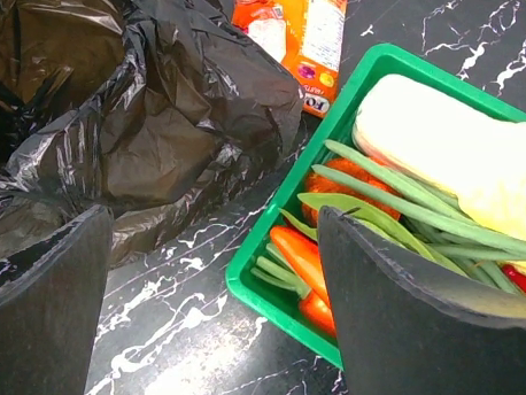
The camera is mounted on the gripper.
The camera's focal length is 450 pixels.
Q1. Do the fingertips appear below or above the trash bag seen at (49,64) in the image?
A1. below

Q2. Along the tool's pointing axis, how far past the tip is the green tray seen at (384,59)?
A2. approximately 23.0 cm

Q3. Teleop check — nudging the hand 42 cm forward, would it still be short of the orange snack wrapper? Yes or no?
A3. no

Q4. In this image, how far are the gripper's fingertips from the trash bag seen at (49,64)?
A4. approximately 33.2 cm

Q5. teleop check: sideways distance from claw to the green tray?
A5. right by 14.1 cm

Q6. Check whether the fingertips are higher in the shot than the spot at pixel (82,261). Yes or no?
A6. yes

